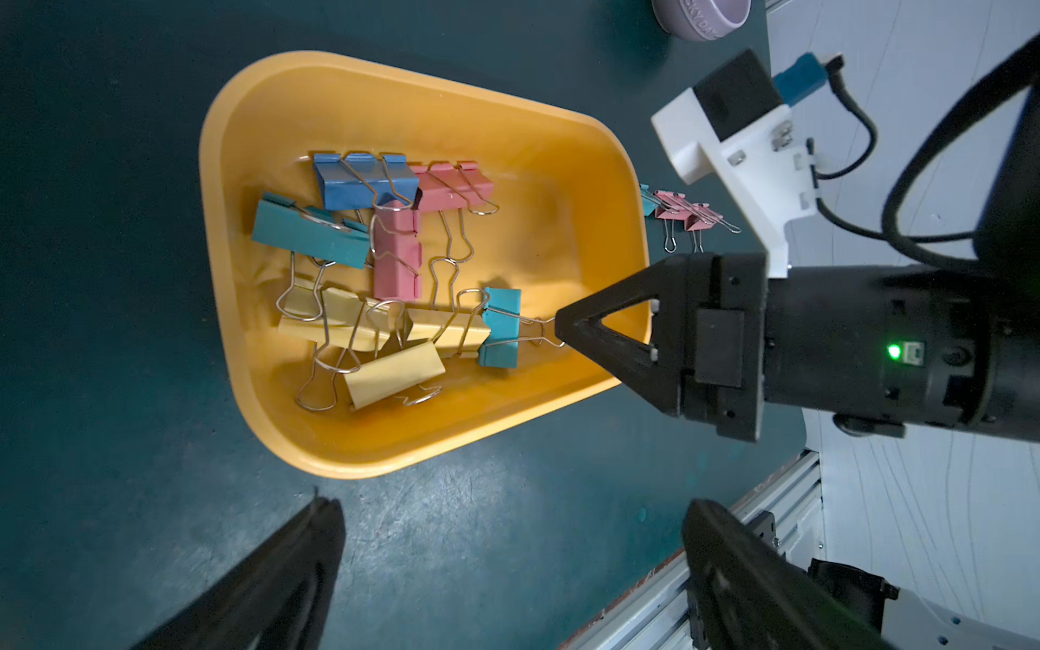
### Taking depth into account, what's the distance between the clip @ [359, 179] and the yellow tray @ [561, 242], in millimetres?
About 156 millimetres.

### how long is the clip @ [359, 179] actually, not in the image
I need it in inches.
About 2.0 inches.

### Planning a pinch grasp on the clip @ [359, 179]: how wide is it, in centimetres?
About 3.1 centimetres.

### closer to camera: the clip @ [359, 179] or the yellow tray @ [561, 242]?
The clip.

